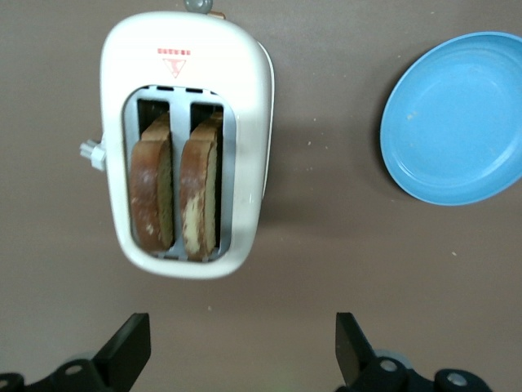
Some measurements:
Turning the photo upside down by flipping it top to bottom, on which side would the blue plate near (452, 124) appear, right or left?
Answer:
Right.
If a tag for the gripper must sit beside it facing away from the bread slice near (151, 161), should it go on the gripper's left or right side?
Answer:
Right.
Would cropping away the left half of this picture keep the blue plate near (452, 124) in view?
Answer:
Yes.
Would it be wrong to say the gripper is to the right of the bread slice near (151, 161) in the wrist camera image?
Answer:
No.
